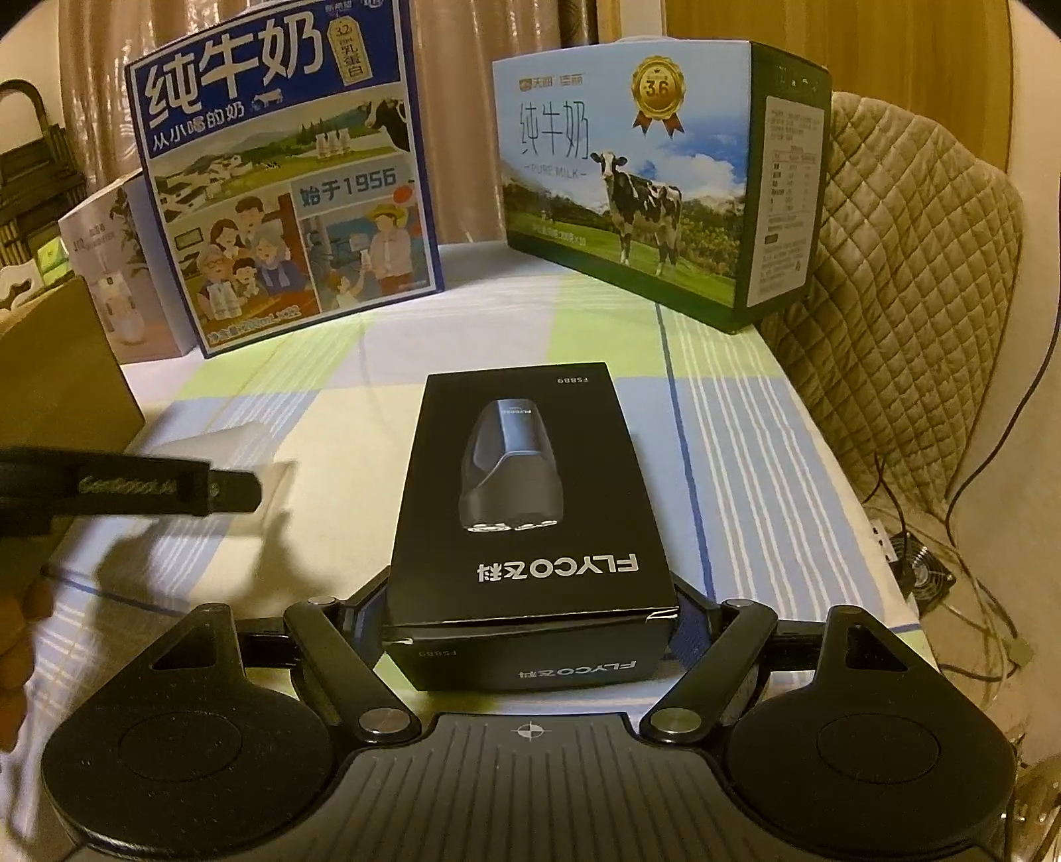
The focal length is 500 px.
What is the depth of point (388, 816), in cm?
4.1
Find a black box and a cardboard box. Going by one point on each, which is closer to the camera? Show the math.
Black box: at (532, 575), depth: about 11.7 cm
Cardboard box: at (664, 169), depth: about 28.8 cm
Comparison: 11.7 < 28.8
Closer to the camera: black box
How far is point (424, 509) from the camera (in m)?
0.135
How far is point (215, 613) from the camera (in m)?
0.075
